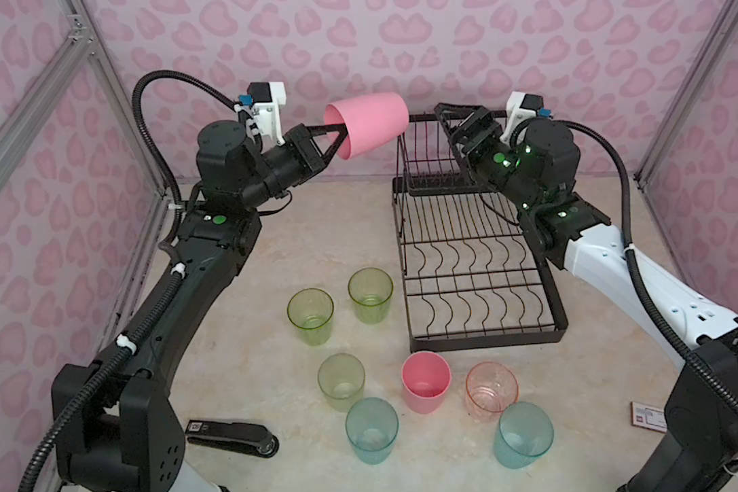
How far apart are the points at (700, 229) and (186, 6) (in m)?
1.13
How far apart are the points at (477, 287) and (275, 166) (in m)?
0.52
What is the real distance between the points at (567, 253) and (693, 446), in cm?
22.7
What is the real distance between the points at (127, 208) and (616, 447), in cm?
107.8
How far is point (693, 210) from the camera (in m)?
1.10
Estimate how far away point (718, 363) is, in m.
0.45
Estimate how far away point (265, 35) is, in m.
0.98
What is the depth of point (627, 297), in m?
0.55
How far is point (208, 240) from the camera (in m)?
0.58
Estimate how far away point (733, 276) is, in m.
0.98
